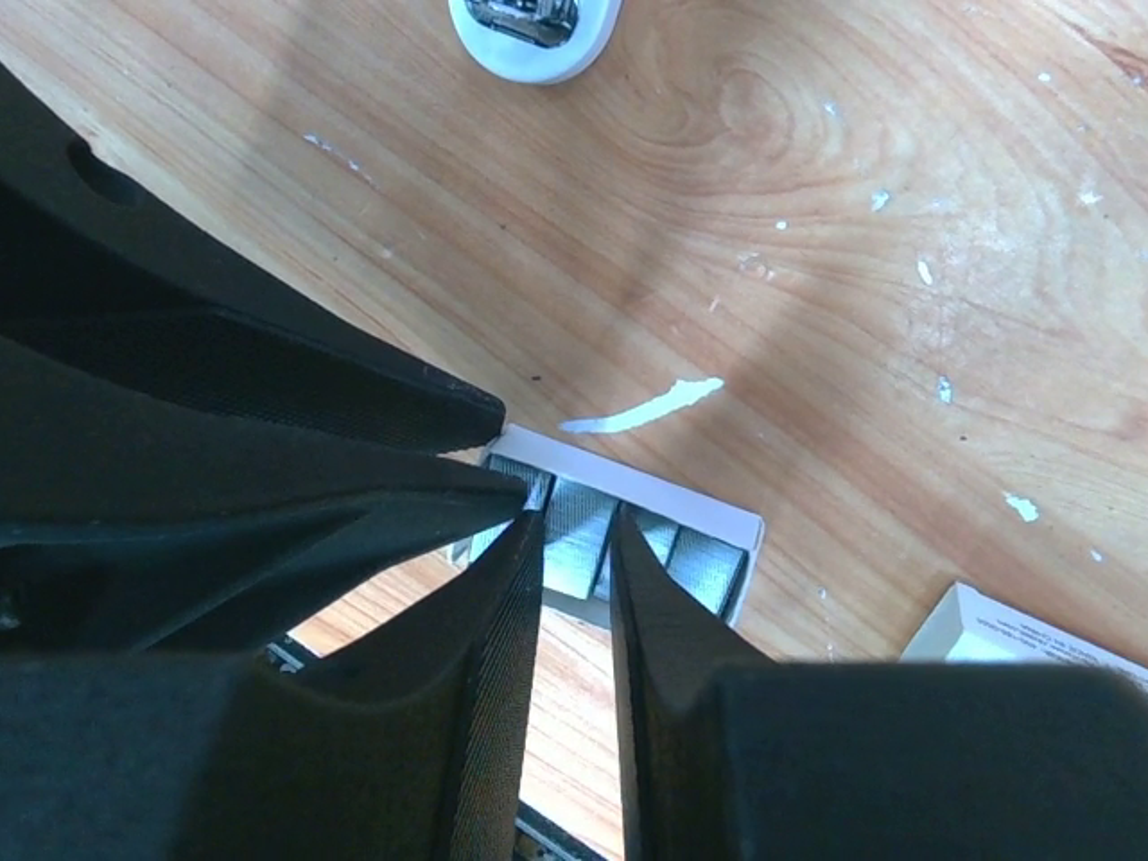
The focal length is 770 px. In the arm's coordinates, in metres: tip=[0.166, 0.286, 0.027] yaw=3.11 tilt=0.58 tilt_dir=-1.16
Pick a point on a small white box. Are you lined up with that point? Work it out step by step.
Small white box: pixel (974, 632)
Going straight down, the gripper lands at: (576, 526)
Offset right in the picture ≈ 0.072 m
Offset up in the picture ≈ -0.010 m
Picture right, in the arm's axes = (cos(yaw), sin(yaw)) = (cos(3.11), sin(3.11)) = (-1.000, 0.032)
Picture up, in the arm's axes = (-sin(yaw), cos(yaw)) = (-0.032, -1.000)
Move = offset right * picture right + offset up * picture up = 0.072 * (-1.000, 0.032) + (-0.010) * (-0.032, -1.000) = (-0.072, 0.012) m
Target = tip + move = (0.166, 0.286) + (-0.072, 0.012) = (0.094, 0.298) m
Length of the move = sqrt((-0.072)^2 + 0.012^2) = 0.073 m
Lined up (within 0.02 m)? 0.073 >= 0.02, so no
